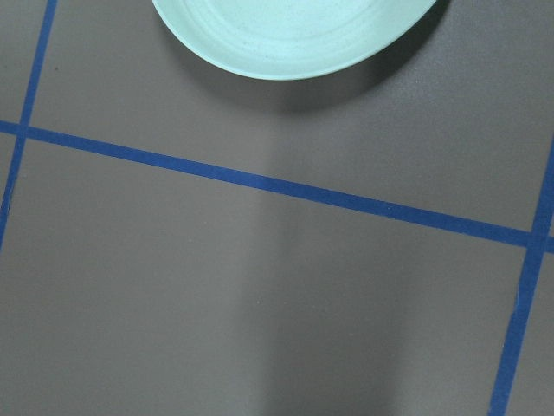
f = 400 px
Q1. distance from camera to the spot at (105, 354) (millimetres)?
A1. 322 millimeters

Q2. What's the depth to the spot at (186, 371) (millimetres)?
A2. 305 millimeters

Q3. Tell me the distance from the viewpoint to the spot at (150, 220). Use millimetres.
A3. 316 millimeters

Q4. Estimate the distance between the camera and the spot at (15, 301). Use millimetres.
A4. 343 millimeters

